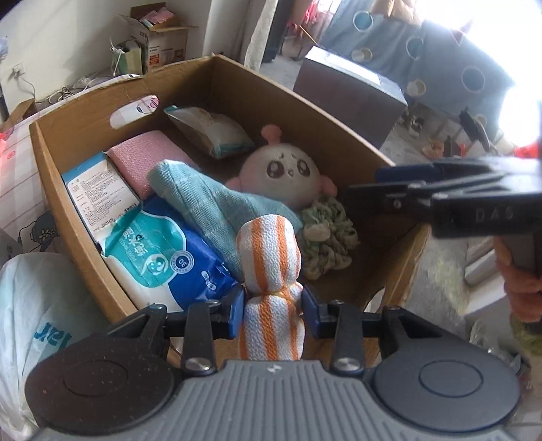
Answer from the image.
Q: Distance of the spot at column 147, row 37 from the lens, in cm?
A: 107.4 cm
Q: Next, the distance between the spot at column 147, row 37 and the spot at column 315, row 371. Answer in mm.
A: 1790 mm
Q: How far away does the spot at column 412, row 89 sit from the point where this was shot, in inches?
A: 64.7 in
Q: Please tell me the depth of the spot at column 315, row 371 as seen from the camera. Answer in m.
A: 0.057 m
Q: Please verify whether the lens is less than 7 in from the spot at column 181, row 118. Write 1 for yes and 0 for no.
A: 0
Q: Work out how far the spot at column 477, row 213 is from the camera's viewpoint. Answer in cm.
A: 8.7 cm
